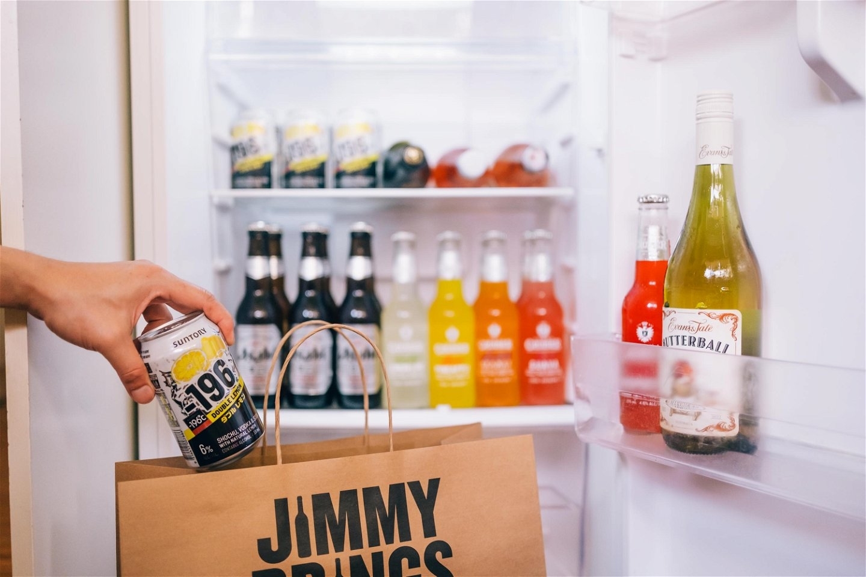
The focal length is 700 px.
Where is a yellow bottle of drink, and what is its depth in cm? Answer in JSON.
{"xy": [450, 331], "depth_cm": 83.2}
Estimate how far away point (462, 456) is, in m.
0.581
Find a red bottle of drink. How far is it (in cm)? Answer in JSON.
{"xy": [645, 317], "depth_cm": 65.0}
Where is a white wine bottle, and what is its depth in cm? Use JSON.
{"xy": [712, 301], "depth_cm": 61.1}
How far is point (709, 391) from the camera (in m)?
0.537
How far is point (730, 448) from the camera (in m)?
0.564
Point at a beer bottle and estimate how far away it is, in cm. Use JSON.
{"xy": [257, 320], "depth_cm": 81.5}
